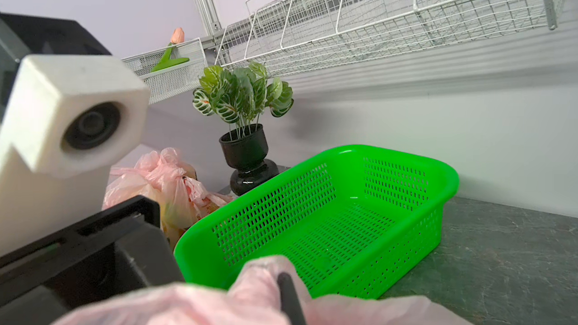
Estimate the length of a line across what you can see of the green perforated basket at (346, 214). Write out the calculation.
True size ≈ 32.5 cm
Edge pixels: (218, 211), (441, 228)
Size in the image = √((441 − 218)² + (228 − 211)²) = 224 px
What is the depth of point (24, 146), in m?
0.08
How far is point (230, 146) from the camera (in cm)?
56.8
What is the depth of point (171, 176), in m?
0.58
